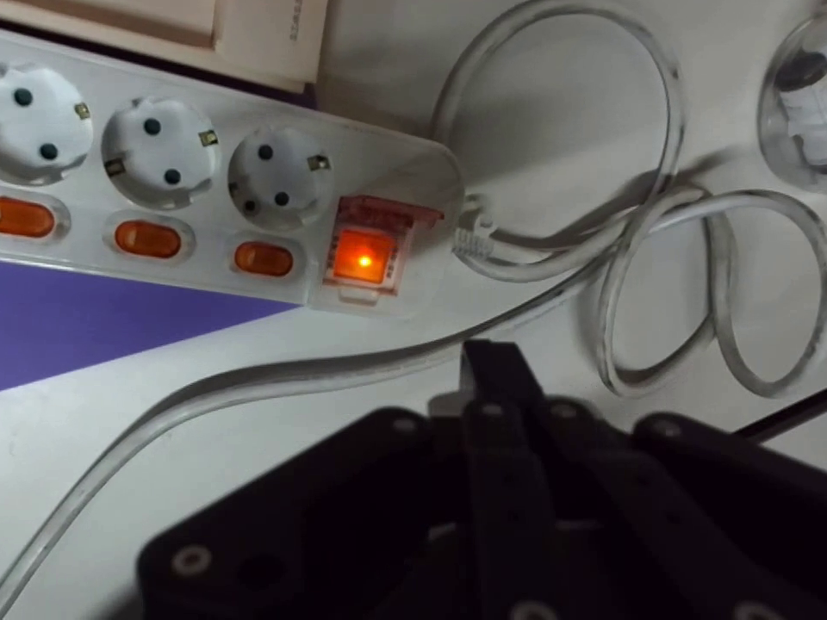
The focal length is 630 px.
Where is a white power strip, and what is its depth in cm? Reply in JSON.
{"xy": [240, 195], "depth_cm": 24.5}
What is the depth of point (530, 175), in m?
0.312
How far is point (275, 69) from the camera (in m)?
0.231
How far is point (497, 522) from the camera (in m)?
0.087
